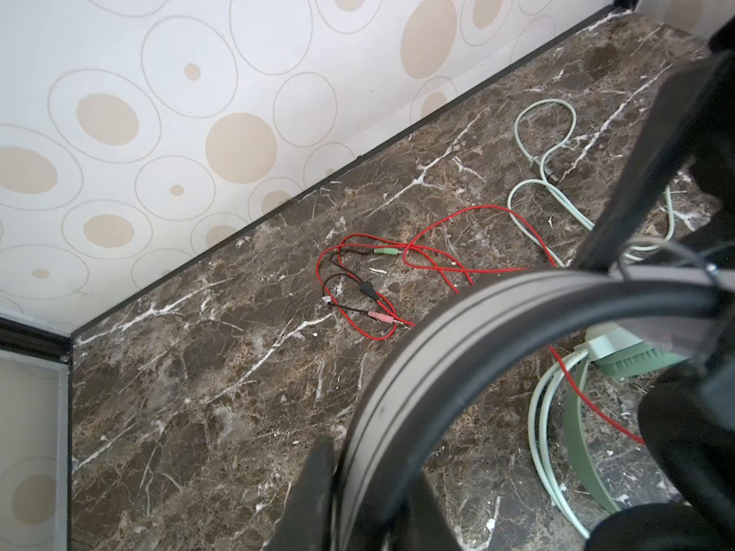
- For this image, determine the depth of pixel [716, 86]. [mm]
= 92
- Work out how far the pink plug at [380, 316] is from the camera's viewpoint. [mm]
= 401
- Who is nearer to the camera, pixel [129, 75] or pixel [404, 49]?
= pixel [129, 75]
